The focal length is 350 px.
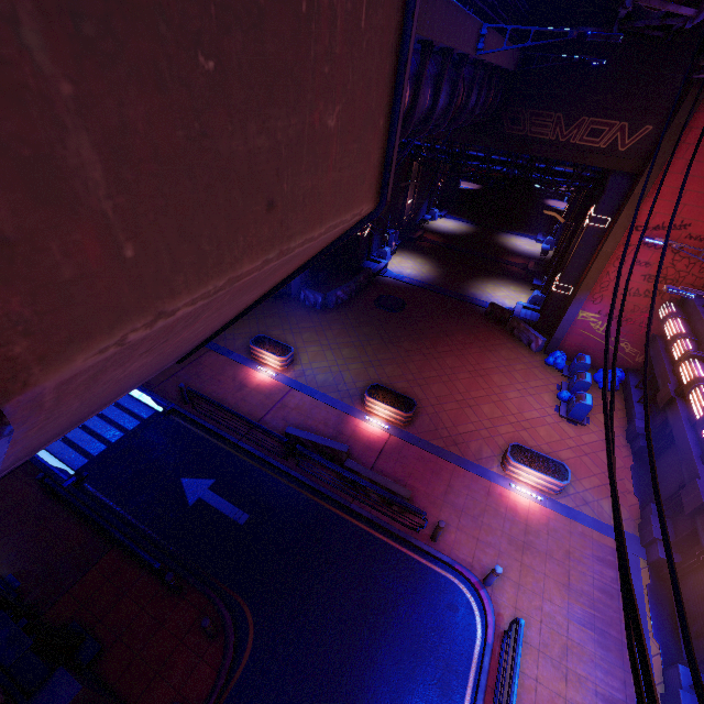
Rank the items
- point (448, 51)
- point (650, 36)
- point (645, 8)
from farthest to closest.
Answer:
point (650, 36) > point (645, 8) > point (448, 51)

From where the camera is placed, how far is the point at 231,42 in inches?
50.9

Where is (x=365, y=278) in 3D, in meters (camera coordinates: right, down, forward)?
(0.96, -5.10, 24.53)

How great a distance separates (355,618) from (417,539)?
2941mm

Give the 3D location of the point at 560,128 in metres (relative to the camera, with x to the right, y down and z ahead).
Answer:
(9.71, -10.42, 16.39)

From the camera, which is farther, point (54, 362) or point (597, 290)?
point (597, 290)

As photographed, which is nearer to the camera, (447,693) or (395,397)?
(447,693)

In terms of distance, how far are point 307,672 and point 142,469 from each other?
8431 mm

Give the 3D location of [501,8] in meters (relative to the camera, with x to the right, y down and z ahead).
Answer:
(6.56, -15.13, 15.49)

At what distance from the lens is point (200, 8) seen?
1154 mm

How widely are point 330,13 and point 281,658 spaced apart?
39.8 feet

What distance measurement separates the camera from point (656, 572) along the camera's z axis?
448 inches

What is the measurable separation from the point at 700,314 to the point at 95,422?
24773 mm

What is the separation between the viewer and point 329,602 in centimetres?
1009

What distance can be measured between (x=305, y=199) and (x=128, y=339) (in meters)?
1.24

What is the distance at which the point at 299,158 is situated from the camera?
188 centimetres

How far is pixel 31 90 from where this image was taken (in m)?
0.87

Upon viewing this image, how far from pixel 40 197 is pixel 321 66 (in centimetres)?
147

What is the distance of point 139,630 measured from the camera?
9.06 metres

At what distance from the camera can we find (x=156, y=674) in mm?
8461

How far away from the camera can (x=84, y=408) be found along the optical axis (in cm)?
288

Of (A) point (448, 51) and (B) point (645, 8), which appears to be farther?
(B) point (645, 8)

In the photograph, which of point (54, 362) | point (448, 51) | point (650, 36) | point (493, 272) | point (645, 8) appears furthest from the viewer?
point (493, 272)
